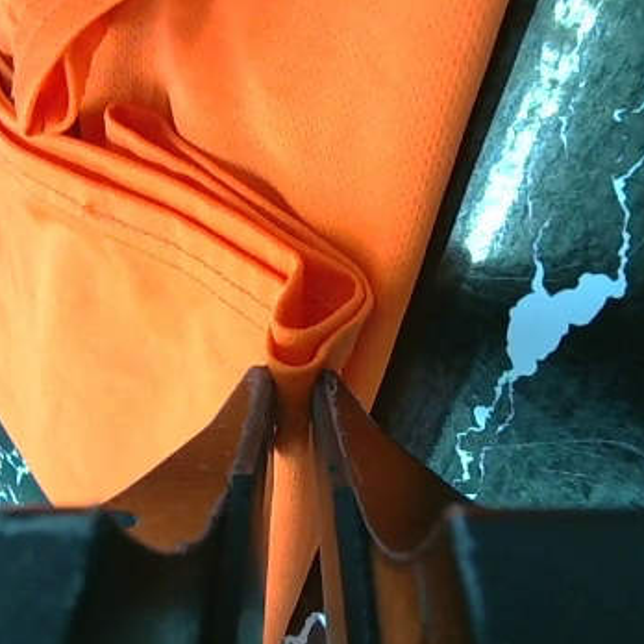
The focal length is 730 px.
Do we move right or left to line up with the orange cloth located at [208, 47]? Reply in plain English.
Answer: To reach the orange cloth, the hand has to go left.
I want to know how far the orange cloth is from the camera. Reply in plain English.
Answer: Seen from the camera, the orange cloth lies at a depth of 16.5 cm.
